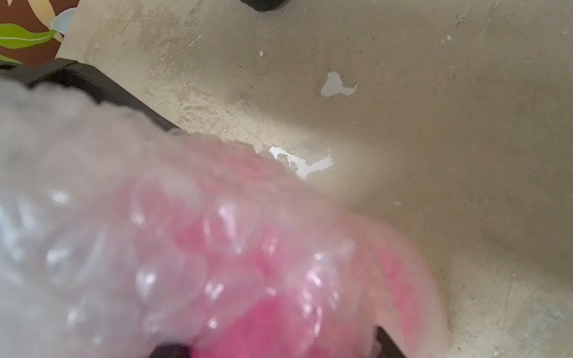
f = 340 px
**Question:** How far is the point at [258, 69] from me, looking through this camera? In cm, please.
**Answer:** 32

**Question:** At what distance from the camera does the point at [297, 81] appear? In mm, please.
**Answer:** 292

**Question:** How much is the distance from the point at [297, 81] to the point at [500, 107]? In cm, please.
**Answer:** 15

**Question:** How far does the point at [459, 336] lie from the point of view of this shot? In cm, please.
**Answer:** 20

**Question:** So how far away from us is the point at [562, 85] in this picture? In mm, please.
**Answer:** 195

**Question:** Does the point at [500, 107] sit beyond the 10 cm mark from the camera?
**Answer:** Yes

